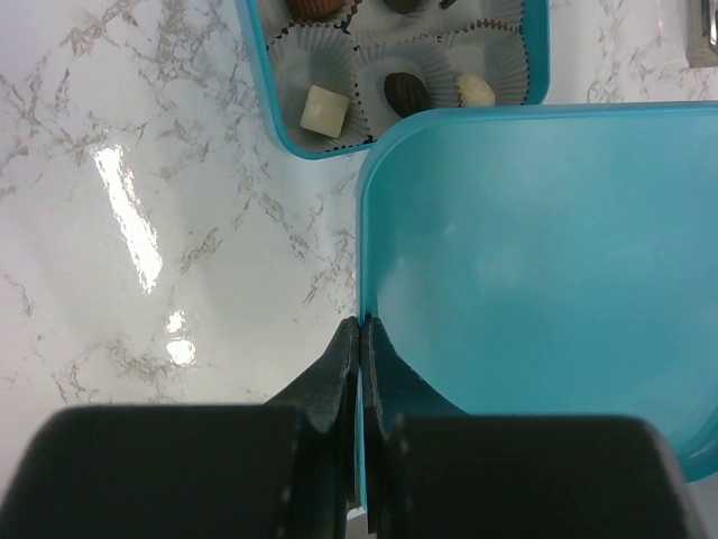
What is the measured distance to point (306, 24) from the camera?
10.17 inches

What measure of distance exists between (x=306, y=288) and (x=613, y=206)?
0.23 meters

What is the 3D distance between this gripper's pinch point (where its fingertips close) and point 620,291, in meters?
0.10

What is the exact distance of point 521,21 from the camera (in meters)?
0.30

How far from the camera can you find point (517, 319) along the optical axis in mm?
160

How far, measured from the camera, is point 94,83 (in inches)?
10.12

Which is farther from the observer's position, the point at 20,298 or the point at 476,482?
the point at 20,298

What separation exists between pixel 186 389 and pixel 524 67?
1.111ft

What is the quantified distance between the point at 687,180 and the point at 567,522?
15.6cm

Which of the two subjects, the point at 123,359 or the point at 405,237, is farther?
the point at 123,359

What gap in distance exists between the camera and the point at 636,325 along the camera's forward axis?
17.1cm

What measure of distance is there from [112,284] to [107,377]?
0.231 ft

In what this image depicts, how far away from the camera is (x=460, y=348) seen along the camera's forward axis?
16.1 centimetres

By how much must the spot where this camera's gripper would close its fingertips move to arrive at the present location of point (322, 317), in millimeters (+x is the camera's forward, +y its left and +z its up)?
(201, 32, -18)

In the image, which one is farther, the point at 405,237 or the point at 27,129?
the point at 27,129

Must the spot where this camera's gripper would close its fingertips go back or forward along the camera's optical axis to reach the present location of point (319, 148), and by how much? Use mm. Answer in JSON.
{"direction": "forward", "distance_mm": 134}

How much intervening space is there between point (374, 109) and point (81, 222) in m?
0.21

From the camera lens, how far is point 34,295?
28.0cm

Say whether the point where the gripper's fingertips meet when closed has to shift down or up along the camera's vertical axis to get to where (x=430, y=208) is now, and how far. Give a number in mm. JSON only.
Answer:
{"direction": "up", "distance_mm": 38}

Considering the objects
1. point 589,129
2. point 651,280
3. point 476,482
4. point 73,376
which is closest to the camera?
point 476,482

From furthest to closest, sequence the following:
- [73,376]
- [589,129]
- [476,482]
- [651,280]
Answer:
[73,376]
[651,280]
[589,129]
[476,482]

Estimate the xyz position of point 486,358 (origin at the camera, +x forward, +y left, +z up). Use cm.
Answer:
(16.6, -4.6, -3.3)

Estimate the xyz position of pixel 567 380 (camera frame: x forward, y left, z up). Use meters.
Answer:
(0.178, -0.082, -0.044)

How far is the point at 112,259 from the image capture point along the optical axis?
0.947ft

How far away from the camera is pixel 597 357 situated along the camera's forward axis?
176 millimetres

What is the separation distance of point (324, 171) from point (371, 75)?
73 mm

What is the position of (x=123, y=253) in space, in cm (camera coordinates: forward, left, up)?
(29.0, 16.0, 1.2)
